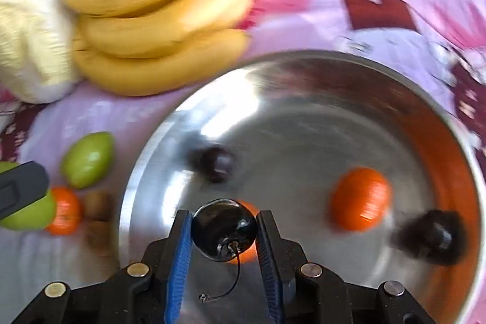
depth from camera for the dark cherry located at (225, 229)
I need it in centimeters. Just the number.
10.7
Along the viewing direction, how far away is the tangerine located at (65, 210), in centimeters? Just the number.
18.3
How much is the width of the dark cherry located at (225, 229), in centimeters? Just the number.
2.7
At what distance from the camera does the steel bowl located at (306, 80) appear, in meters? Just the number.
0.187
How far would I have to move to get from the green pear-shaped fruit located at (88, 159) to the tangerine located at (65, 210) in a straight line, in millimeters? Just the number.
44
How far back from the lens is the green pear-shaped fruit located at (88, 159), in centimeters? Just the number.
19.3
